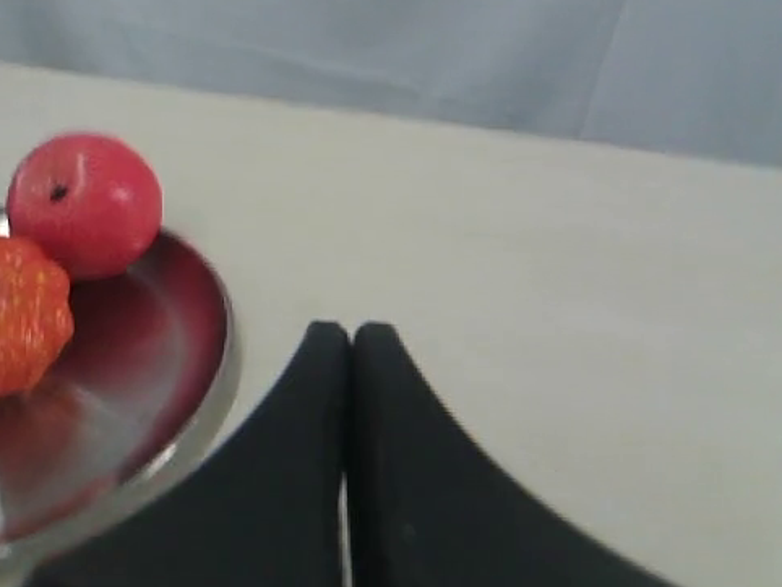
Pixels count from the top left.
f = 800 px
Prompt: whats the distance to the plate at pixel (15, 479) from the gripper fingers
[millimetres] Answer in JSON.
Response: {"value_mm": 289}

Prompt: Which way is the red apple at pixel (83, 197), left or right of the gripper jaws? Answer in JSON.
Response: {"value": "left"}

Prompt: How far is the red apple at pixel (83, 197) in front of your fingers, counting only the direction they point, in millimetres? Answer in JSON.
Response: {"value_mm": 313}

